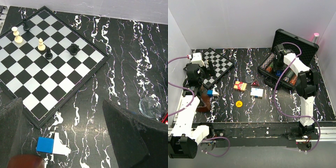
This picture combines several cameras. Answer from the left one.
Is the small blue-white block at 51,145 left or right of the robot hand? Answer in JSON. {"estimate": "left"}
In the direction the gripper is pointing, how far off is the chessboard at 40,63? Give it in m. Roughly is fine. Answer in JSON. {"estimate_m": 0.24}
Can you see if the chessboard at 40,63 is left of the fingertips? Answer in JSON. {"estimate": true}
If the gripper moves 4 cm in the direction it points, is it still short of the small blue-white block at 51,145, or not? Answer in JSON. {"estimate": false}
